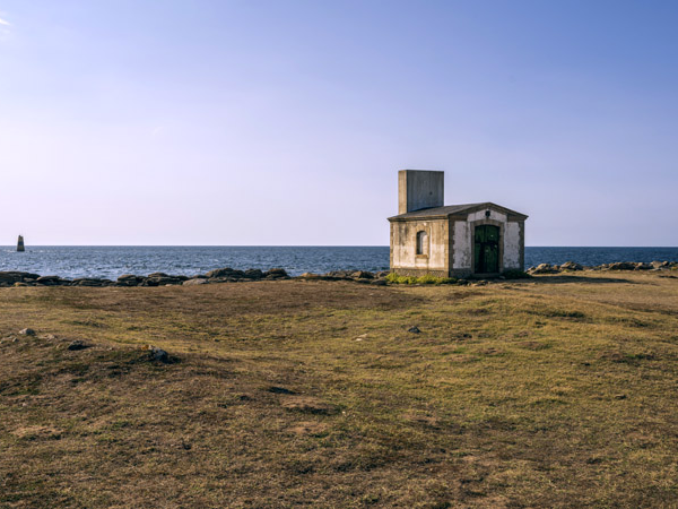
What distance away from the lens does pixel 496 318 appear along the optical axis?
15.8 metres

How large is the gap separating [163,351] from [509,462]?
6081mm

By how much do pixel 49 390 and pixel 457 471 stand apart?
238 inches

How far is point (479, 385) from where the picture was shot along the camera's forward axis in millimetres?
10113

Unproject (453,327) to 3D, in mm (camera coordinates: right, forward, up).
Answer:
(2978, 14938, -1901)

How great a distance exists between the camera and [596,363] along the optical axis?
11373 mm

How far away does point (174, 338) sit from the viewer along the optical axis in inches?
522

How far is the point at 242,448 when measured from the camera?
669 centimetres

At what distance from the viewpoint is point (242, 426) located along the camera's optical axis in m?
7.32

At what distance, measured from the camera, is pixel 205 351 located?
1167 centimetres

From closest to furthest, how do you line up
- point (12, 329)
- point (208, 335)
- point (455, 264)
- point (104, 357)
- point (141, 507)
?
point (141, 507) < point (104, 357) < point (12, 329) < point (208, 335) < point (455, 264)

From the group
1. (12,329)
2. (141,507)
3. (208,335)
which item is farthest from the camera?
(208,335)

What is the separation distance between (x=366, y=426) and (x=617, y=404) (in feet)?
14.2

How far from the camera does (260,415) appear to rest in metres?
7.78

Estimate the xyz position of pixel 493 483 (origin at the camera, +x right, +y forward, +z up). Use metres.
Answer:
(1.65, 6.18, -2.46)

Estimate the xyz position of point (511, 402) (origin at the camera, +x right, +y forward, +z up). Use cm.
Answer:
(275, 920, -236)

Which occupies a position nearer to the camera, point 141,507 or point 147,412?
point 141,507

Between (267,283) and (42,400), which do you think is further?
(267,283)

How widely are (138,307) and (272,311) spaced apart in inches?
169

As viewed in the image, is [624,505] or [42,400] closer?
[624,505]

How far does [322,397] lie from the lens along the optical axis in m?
8.89

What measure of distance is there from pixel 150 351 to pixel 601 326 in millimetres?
10855

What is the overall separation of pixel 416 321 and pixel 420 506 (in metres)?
10.2
